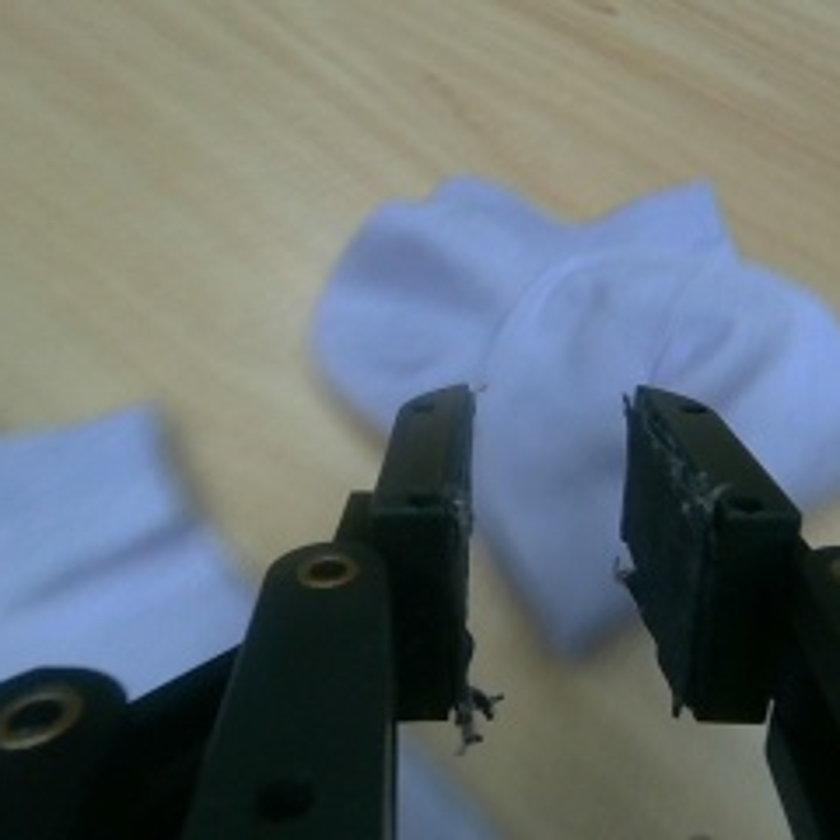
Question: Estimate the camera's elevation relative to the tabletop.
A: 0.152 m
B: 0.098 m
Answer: A

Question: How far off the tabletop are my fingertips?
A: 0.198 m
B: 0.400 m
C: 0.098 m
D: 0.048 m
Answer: D

